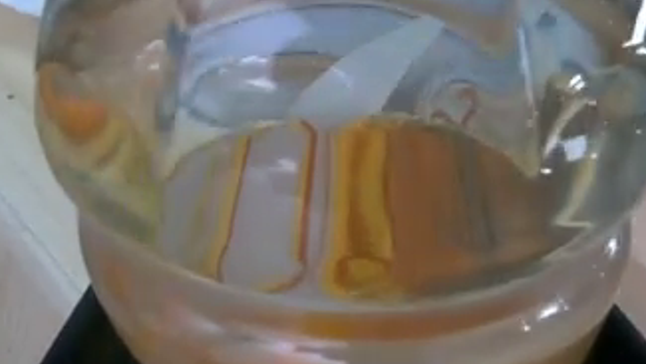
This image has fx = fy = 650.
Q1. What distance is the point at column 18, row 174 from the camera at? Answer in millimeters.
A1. It's 330 mm away.

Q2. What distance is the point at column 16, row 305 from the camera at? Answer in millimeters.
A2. It's 318 mm away.

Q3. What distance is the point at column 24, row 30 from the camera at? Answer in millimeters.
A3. It's 426 mm away.

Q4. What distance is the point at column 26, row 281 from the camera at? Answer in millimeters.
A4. It's 304 mm away.

